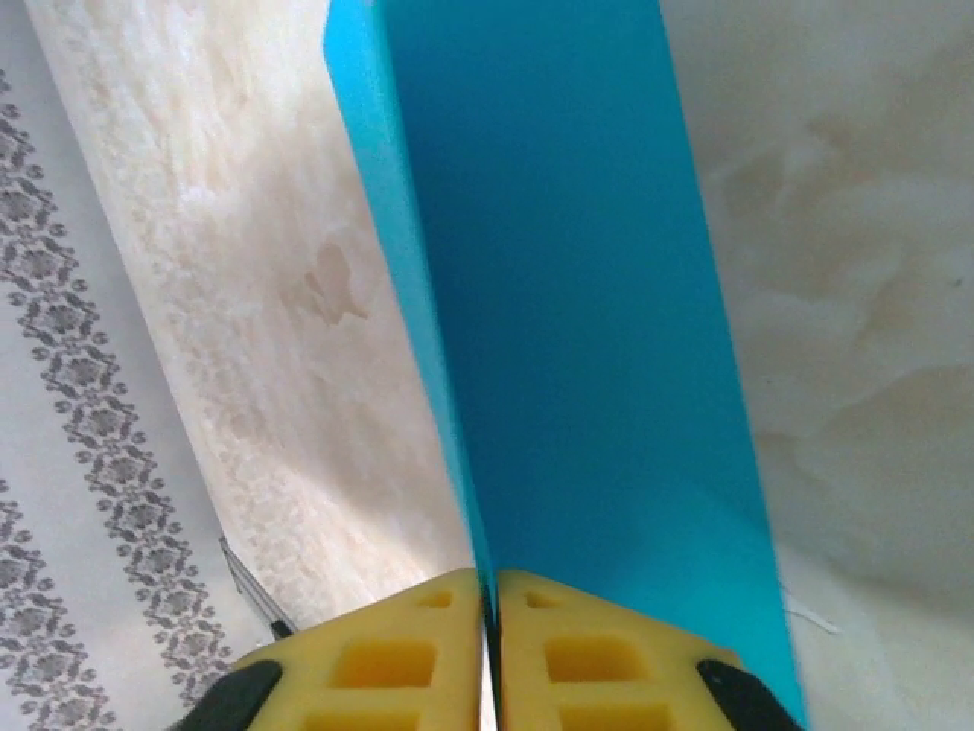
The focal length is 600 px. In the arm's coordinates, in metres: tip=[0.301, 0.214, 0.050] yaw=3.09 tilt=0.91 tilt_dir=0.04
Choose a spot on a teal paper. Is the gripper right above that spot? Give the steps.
Teal paper: pixel (515, 125)
Where the gripper would land: (540, 566)
Gap right in the image ≈ -0.018 m
Gap up in the image ≈ 0.065 m
Image right, in the arm's axes = (cos(yaw), sin(yaw)) = (cos(3.09), sin(3.09)) = (-0.999, 0.052)
Image up, in the arm's axes = (-sin(yaw), cos(yaw)) = (-0.052, -0.999)
Move = gap right * image right + gap up * image up = -0.018 * (-0.999, 0.052) + 0.065 * (-0.052, -0.999) = (0.015, -0.066) m
Goal = tip + move = (0.301, 0.214) + (0.015, -0.066) = (0.316, 0.148) m
Distance to move = sqrt(0.015^2 + (-0.066)^2) = 0.068 m
Lined up (within 0.02 m)? 0.068 >= 0.02, so no
